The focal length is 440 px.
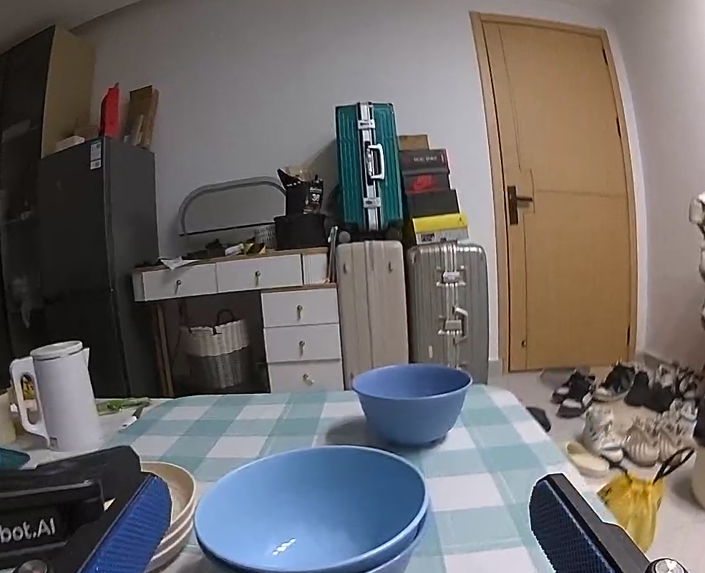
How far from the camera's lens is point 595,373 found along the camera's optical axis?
2.217m

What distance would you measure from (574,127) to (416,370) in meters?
2.249

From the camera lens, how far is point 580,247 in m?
2.291

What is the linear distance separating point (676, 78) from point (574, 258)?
49.10 inches

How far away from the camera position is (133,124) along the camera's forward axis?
2.279 m

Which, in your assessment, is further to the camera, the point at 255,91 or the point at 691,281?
the point at 255,91

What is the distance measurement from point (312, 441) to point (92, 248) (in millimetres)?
1813

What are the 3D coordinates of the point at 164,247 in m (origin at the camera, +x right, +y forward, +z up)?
(-1.082, 2.390, 0.253)

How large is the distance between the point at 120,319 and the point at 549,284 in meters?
2.270

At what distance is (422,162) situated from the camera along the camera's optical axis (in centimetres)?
200.7

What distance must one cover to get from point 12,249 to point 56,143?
652 mm

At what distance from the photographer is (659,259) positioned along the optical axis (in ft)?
6.917

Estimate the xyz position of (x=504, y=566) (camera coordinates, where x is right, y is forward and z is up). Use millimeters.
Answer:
(131, 299, -229)

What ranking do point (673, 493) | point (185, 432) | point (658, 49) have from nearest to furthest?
point (185, 432) < point (673, 493) < point (658, 49)

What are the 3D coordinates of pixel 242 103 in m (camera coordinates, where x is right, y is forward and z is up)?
(-0.615, 2.315, 1.061)

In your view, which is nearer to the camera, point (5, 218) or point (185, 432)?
point (185, 432)

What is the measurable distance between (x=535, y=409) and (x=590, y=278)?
103.5 cm

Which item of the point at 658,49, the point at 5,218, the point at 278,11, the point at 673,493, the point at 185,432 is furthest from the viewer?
the point at 278,11

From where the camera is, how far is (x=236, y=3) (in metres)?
2.267

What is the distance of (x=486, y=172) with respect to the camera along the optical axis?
2287 millimetres

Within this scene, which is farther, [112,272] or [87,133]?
[87,133]

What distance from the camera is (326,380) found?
1.937m

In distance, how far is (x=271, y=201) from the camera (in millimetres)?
2288
